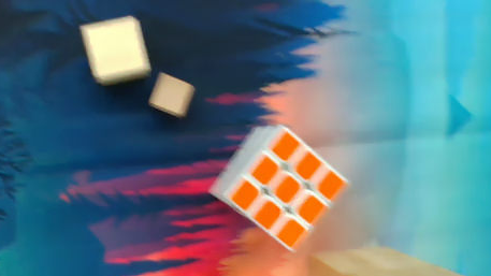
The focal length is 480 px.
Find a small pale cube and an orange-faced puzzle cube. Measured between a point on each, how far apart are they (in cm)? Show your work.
Small pale cube: pixel (113, 35), depth ≈ 28.4 cm
Orange-faced puzzle cube: pixel (277, 184), depth ≈ 28.5 cm
Offset in the image plane ≈ 13.0 cm
Depth offset = 28.5 − 28.4 = 0.1 cm
Total distance = √(offset in the image plane² + depth offset²) = √(13.0² + 0.1²) = 13.0 cm
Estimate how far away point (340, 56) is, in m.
0.34
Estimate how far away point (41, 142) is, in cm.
31.0
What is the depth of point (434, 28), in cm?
35.4
